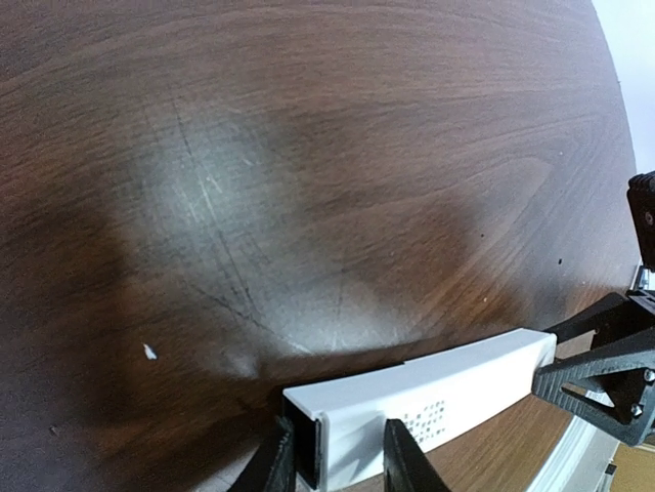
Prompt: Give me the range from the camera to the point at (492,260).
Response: About 16.2 cm

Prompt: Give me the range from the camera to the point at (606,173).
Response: About 30.3 cm

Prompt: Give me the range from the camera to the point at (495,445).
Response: About 18.4 cm

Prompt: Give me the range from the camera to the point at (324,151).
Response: About 10.7 cm

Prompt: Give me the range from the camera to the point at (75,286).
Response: About 7.0 cm

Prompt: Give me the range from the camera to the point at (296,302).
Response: About 10.5 cm

